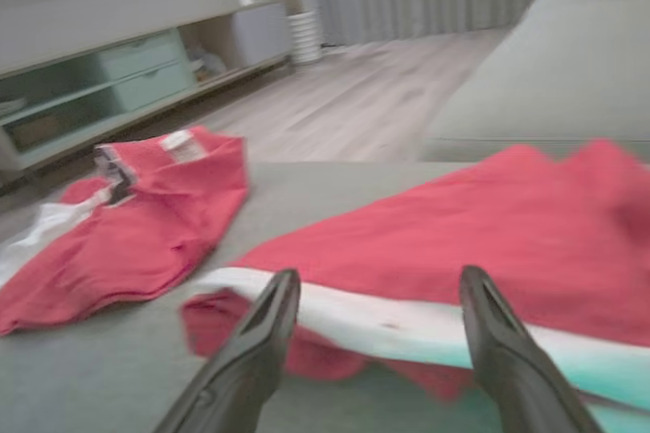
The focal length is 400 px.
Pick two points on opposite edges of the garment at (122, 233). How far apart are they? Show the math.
Actual span ~ 22.9 cm
Endpoints: (36, 327), (214, 134)
Span in the image = sqrt((214 - 36)**2 + (327 - 134)**2) = 263 px
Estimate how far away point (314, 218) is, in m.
0.32
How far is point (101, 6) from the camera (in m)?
2.03
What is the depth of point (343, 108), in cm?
197.0
